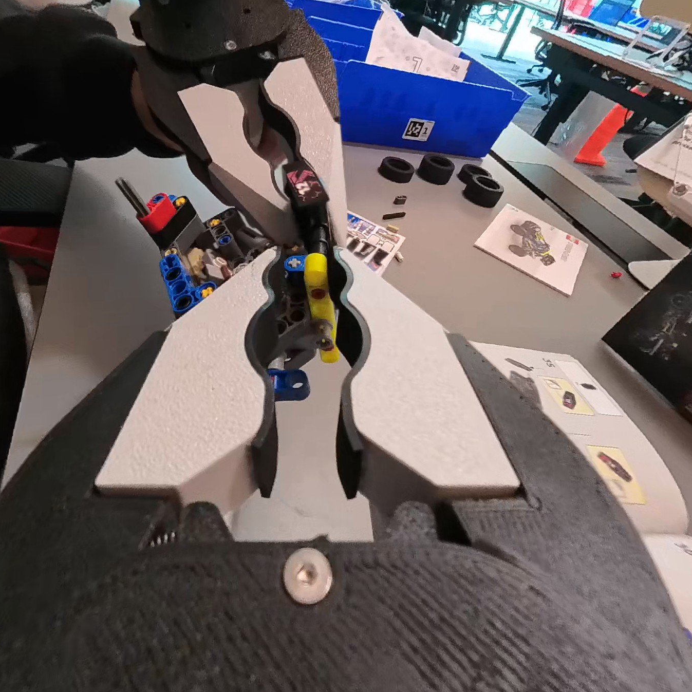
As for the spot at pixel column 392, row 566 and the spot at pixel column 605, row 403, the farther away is the spot at pixel column 605, row 403.
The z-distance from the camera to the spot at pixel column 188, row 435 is 0.07 m.
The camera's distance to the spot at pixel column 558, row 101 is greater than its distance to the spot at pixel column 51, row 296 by 1.95 m.
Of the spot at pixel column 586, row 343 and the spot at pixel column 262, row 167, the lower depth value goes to the spot at pixel column 262, row 167.
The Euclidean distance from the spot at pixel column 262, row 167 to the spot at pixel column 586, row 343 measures 0.34 m.
